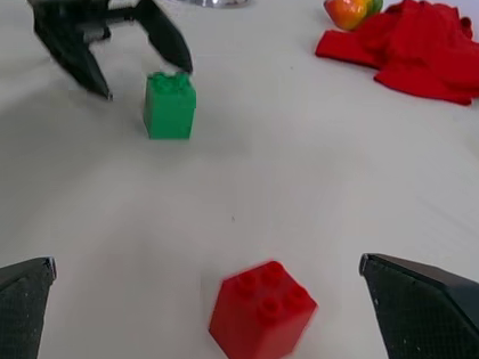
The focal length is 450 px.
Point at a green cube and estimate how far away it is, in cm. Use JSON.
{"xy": [169, 109], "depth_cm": 32.7}
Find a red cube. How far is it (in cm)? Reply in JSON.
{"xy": [262, 310], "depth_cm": 18.5}
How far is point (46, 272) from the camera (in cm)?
9.6
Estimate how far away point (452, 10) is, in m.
0.58
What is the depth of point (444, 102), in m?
0.50
